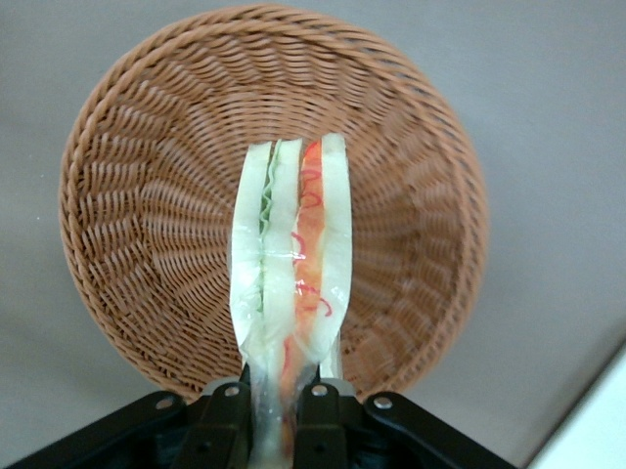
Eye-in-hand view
- Which of the point at column 536, row 239 or the point at column 553, row 21 is the shorter distance from the camera?
- The point at column 553, row 21 is in front.
- What's the range from the camera to the reddish-brown wicker basket @ column 137, row 195?
- 29.8 cm, roughly.
- is the point at column 373, row 272 nearer to camera compared to the point at column 467, row 171
True or false?
- False.
- how far away is the point at column 140, row 161 from the camera in this shot
- I'd estimate 28.7 cm.
